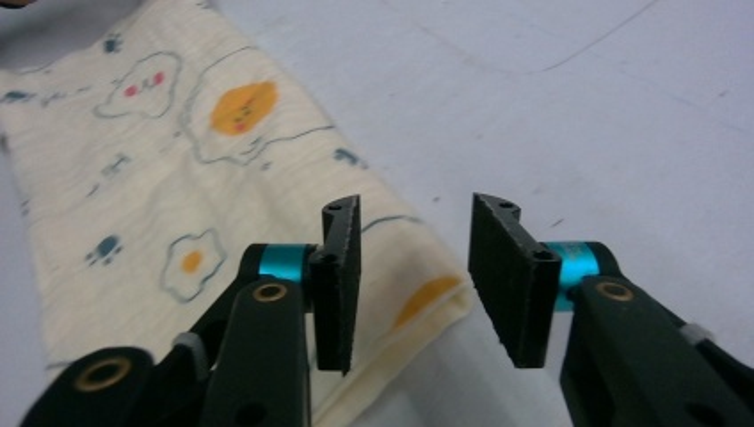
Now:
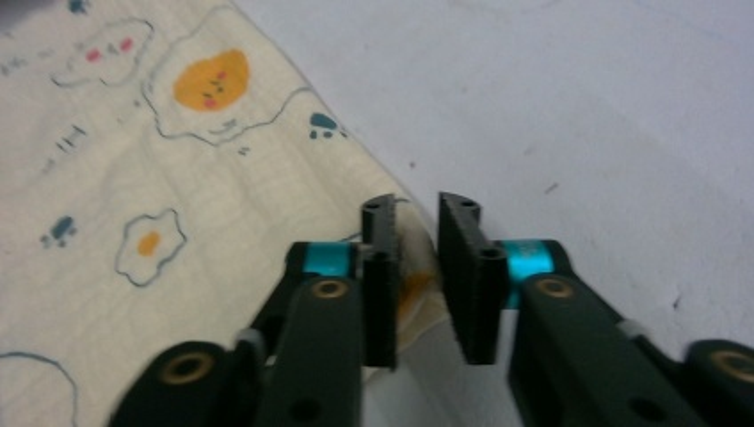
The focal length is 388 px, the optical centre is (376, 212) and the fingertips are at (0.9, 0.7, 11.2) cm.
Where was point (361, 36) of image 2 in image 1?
[387, 86]
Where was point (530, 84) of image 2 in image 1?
[537, 134]
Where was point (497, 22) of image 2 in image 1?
[506, 80]
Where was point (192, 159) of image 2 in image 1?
[227, 180]
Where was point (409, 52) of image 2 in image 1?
[430, 102]
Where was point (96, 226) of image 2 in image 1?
[142, 245]
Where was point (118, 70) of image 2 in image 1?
[156, 103]
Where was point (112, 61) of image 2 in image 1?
[150, 95]
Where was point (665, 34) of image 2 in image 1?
[647, 99]
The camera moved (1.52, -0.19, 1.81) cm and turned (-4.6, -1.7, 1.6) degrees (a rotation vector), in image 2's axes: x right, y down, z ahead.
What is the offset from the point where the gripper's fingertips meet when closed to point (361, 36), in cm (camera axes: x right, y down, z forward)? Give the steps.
Same point in image 1: (387, 86)
Lens distortion: small
Corrected for the turn = (387, 86) rotated by (4.6, 1.7, -1.6) degrees = (395, 50)
Shift in x = 395 - 361 = 34 px
Pixels from centre = 395 - 376 = 19 px
Depth = (focal length × move right - pixels from centre × move ahead) / shift = (388 × 1.52 - 19 × 1.81) / 34 = (589.76 - 34.39) / 34 = 555.37 / 34 = 16.3 cm
Right of the camera = (x - centre x) × depth / focal length = (361 - 376) × 16.3 / 388 = -0.6 cm
Down from the camera = (y - centre y) × depth / focal length = (36 - 212) × 16.3 / 388 = -7.4 cm
From the fingertips = (right, down, depth) - fingertips = (-0.6, -7.4, 16.3) - (0.9, 0.7, 11.2) = (-1.5, -8.1, 5.1) cm
If I closed now, would that point be between the fingertips? no
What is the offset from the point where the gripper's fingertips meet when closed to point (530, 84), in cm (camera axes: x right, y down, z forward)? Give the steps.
Same point in image 1: (537, 134)
Lens distortion: small
Corrected for the turn = (537, 134) rotated by (4.6, 1.7, -1.6) degrees = (551, 95)
Shift in x = 551 - 530 = 21 px
Pixels from centre = 551 - 376 = 175 px
Depth = (focal length × move right - pixels from centre × move ahead) / shift = (388 × 1.52 - 175 × 1.81) / 21 = (589.76 - 316.75) / 21 = 273.01 / 21 = 13.0 cm
Right of the camera = (x - centre x) × depth / focal length = (530 - 376) × 13.0 / 388 = 5.2 cm
Down from the camera = (y - centre y) × depth / focal length = (84 - 212) × 13.0 / 388 = -4.3 cm
From the fingertips = (right, down, depth) - fingertips = (5.2, -4.3, 13.0) - (0.9, 0.7, 11.2) = (4.3, -5.0, 1.8) cm
If I closed now, would that point be between the fingertips? no
